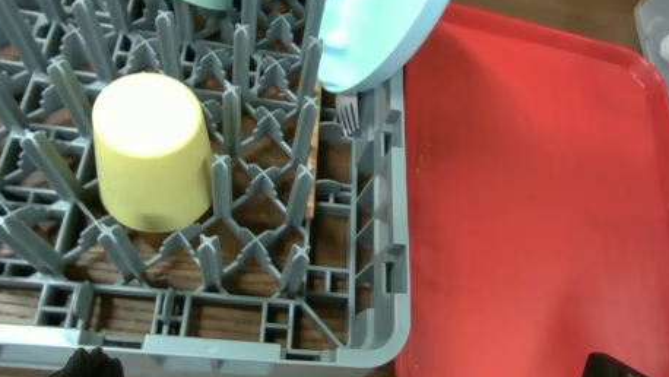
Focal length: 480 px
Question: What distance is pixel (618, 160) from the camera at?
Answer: 0.466 m.

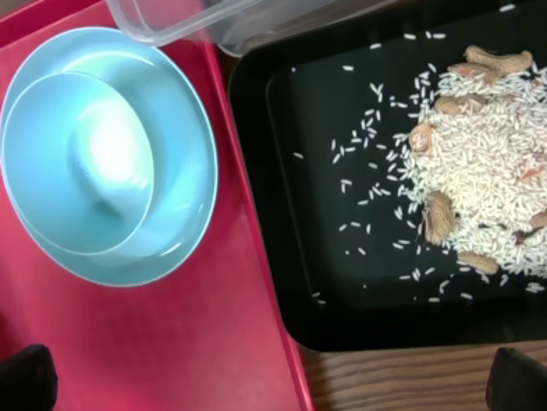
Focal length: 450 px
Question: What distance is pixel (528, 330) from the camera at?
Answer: 0.252 m.

